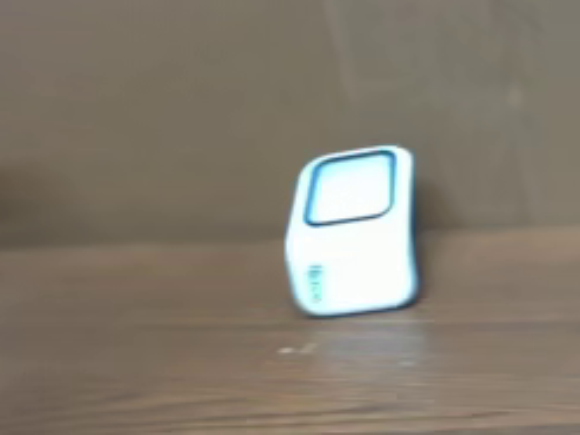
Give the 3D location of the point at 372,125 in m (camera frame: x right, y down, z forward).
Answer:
(0.073, -0.079, 0.663)

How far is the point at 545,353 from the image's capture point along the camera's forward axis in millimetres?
443

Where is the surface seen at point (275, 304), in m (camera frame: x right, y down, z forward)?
(-0.009, 0.069, 0.608)

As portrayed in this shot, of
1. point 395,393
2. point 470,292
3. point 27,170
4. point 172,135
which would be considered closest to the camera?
point 395,393

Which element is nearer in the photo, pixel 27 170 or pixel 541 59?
pixel 541 59

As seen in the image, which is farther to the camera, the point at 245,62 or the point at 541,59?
the point at 245,62

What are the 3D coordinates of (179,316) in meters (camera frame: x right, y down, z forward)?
(-0.087, 0.081, 0.633)

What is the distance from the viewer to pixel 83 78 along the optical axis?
80.3cm

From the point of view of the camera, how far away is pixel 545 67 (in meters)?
0.569

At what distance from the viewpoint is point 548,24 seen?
1.828ft

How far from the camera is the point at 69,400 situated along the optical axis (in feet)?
1.799

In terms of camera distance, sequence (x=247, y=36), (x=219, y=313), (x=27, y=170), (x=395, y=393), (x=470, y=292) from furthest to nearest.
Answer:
1. (x=27, y=170)
2. (x=247, y=36)
3. (x=219, y=313)
4. (x=470, y=292)
5. (x=395, y=393)

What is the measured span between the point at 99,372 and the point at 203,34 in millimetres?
315

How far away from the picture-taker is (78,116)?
827 mm

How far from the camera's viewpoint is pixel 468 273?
56.9 centimetres

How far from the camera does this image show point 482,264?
1.890 feet

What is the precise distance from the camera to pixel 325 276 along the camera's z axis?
549mm

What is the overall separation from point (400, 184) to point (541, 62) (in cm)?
14.4

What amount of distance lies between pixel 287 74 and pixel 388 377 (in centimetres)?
31.9

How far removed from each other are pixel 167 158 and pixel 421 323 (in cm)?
36.9

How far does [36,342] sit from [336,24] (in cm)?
36.4

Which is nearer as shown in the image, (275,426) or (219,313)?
(275,426)

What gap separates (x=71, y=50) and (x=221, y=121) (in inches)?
6.94
